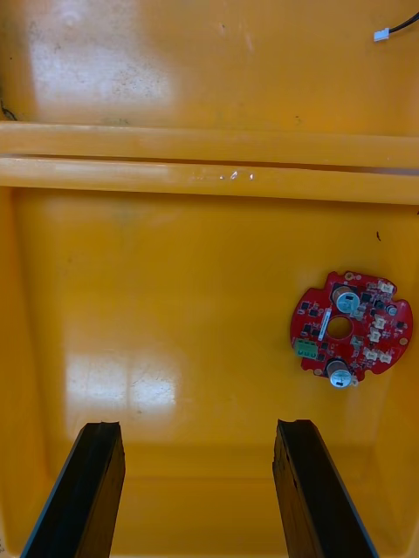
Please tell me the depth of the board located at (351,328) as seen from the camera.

268 millimeters

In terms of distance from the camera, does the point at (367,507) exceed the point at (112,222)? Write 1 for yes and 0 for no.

1

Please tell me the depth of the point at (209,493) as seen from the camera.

308 millimeters

